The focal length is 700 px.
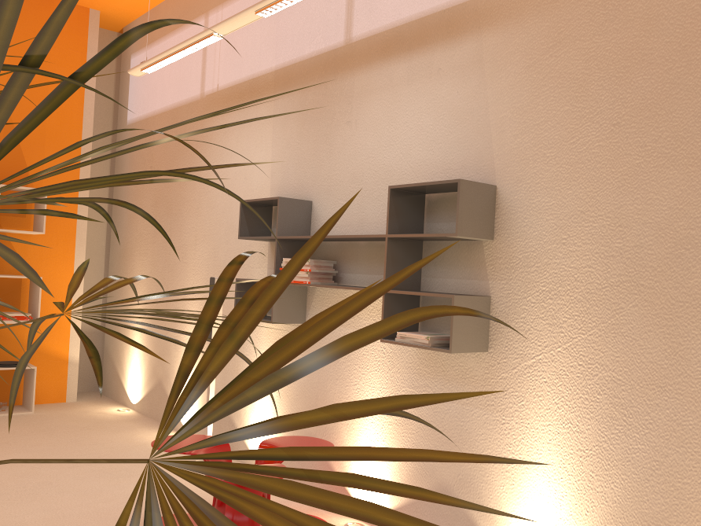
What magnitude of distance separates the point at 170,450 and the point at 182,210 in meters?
2.87

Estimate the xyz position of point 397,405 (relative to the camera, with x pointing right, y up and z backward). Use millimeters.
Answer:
(72, -219, -1071)

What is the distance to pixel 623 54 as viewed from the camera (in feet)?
9.24

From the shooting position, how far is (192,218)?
5.83 metres

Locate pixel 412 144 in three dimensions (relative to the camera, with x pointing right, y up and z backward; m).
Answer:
(0.34, 0.64, -3.77)

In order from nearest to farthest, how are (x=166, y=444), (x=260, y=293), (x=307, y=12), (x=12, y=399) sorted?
1. (x=166, y=444)
2. (x=260, y=293)
3. (x=12, y=399)
4. (x=307, y=12)

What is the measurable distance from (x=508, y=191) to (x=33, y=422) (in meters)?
4.63

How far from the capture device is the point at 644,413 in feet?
8.76

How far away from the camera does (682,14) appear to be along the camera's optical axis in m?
2.63

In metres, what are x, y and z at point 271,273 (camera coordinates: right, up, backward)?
(-0.55, -0.07, -4.82)

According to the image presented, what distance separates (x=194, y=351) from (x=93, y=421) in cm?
544

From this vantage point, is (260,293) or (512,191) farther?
(512,191)

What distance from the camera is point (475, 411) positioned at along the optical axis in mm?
3330

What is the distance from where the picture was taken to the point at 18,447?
16.7ft

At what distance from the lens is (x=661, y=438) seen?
261cm

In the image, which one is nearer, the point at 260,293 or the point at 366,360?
the point at 260,293

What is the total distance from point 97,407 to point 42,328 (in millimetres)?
917

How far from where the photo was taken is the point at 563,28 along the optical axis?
120 inches

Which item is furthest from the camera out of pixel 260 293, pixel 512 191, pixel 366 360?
pixel 366 360

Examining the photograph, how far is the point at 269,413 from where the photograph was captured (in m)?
4.75

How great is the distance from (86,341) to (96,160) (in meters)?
0.56

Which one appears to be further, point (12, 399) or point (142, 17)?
point (142, 17)

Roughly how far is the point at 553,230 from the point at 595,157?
1.17 feet
